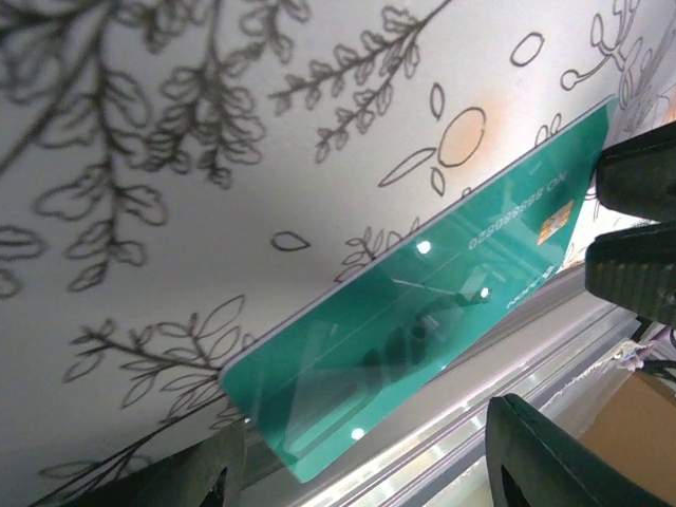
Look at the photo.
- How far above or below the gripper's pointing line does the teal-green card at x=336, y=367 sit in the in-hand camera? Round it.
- Up: 2 centimeters
